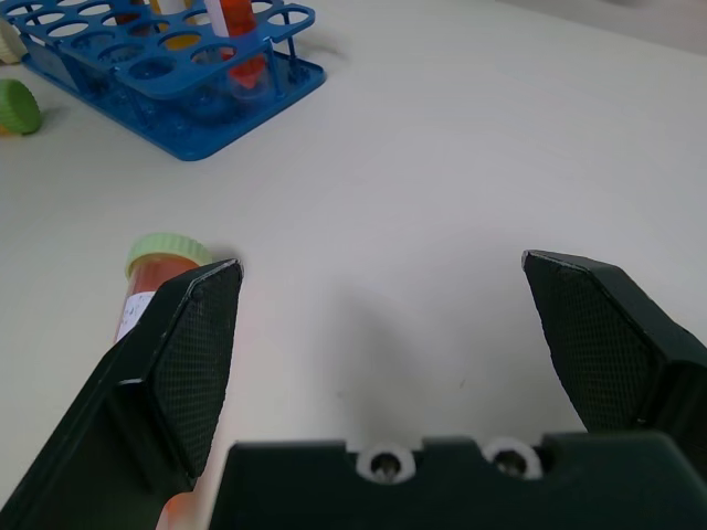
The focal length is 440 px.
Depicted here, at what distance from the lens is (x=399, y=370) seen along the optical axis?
0.16 m

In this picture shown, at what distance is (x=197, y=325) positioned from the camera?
74 mm

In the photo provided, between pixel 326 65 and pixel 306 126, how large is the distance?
0.273 ft

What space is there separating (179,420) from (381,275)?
5.24 inches

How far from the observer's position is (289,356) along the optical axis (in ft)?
0.56

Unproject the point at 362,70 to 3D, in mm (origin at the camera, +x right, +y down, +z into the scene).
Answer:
(11, -145, 324)

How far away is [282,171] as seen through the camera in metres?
0.25

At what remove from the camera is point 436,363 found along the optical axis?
0.16 meters

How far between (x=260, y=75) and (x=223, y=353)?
0.817 feet

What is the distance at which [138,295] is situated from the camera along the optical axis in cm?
16.3

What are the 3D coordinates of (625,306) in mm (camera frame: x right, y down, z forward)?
(44, 7, 68)

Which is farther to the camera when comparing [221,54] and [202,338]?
[221,54]

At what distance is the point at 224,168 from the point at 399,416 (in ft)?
0.58

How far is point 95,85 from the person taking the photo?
0.32 meters

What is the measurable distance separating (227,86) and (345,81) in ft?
0.28

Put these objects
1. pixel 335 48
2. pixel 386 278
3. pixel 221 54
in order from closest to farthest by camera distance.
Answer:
pixel 386 278 → pixel 221 54 → pixel 335 48

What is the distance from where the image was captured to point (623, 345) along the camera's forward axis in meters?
0.07

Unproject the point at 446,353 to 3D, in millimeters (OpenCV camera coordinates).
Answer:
(37, 33, 164)

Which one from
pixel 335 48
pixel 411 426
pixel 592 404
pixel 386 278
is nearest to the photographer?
pixel 592 404

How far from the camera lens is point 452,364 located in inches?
6.33

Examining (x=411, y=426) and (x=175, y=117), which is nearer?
(x=411, y=426)

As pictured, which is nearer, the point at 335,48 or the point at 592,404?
the point at 592,404

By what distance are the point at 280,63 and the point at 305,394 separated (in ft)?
0.84
